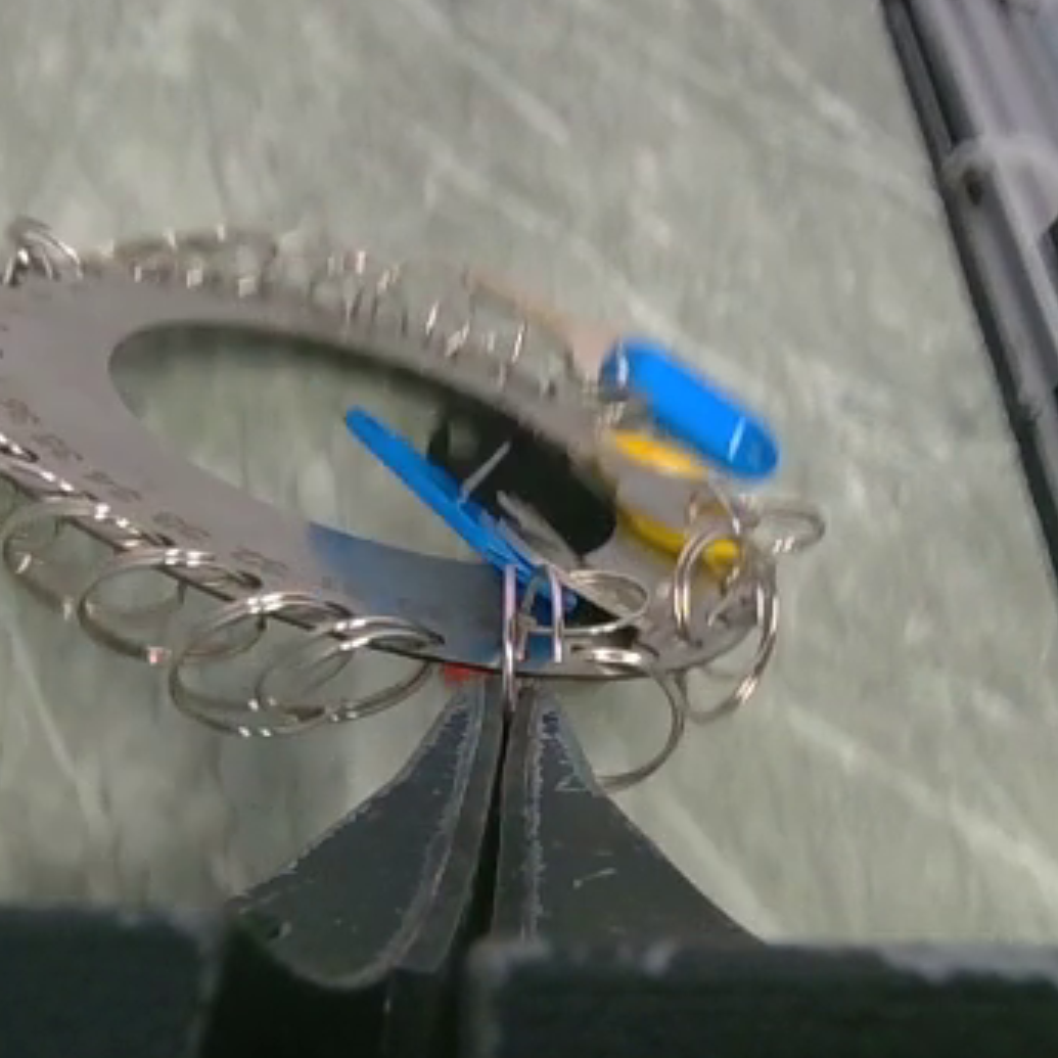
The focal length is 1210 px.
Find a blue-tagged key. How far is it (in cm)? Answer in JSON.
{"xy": [700, 418], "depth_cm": 24.0}
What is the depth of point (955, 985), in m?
0.033
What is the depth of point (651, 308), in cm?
31.1
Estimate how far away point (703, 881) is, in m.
0.216
